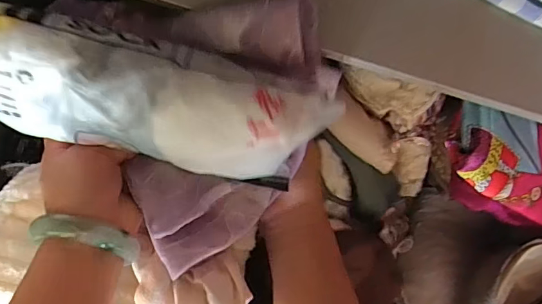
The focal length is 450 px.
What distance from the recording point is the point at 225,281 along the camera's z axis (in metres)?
0.332

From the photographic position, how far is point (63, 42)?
243mm

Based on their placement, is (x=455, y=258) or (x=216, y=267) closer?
(x=216, y=267)

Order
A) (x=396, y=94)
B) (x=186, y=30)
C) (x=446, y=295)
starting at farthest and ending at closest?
(x=446, y=295), (x=396, y=94), (x=186, y=30)

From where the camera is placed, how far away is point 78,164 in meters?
0.292

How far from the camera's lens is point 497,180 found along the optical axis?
38.8 cm

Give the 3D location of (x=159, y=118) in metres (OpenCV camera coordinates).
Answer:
(-0.065, -0.019, 0.255)

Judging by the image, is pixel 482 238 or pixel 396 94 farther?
pixel 482 238

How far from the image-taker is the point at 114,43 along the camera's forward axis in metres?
0.252

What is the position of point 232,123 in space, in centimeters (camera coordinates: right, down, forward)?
(-2.2, -1.7, 25.7)

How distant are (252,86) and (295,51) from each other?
0.133 feet

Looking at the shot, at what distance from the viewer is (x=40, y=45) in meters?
0.239

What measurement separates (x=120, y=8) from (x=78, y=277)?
0.637ft

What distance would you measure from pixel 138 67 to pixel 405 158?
25.8 cm

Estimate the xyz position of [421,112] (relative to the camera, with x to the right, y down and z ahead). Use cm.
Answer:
(12.6, -3.3, 38.7)

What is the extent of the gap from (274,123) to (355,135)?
16.2 centimetres

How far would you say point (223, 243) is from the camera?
32.4 centimetres

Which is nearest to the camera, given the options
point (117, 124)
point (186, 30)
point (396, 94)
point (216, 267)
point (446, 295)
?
point (117, 124)

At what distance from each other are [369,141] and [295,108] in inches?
6.17

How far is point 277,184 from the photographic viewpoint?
354mm

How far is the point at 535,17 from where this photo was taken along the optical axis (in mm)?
340

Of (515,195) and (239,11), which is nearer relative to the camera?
(239,11)

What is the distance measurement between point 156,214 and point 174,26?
13.2 cm
